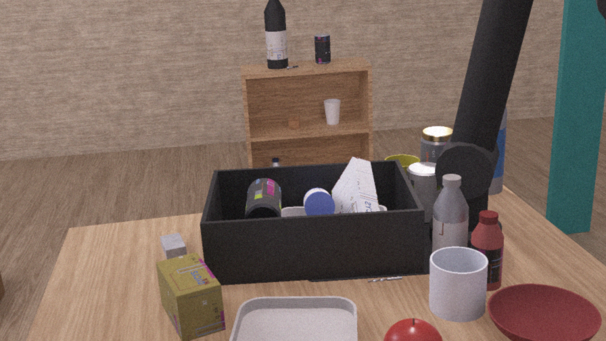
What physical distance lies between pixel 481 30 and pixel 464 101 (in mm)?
126

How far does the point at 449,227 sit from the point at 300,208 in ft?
1.16

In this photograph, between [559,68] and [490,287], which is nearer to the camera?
[490,287]

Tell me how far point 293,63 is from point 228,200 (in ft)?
5.11

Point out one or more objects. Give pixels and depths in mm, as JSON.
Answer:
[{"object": "can", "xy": [263, 199], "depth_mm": 1185}, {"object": "box", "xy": [191, 296], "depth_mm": 977}, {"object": "bottle", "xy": [490, 246], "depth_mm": 1059}]

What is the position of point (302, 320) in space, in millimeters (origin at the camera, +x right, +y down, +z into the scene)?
(-1, 235, 1030)

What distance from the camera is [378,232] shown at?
44.18 inches

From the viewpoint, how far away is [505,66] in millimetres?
1098

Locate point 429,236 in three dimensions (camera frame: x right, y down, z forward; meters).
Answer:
(0.244, 0.127, 1.264)

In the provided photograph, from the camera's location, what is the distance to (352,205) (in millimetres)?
1198

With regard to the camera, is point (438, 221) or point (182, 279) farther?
point (438, 221)

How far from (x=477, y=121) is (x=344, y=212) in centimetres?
29.0

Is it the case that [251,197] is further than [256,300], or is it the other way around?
[251,197]

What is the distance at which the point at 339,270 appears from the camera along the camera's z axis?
45.10 inches

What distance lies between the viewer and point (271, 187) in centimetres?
124.2

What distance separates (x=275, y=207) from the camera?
1.18 metres

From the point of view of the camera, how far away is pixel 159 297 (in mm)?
1123

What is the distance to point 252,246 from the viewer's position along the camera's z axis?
3.686 feet
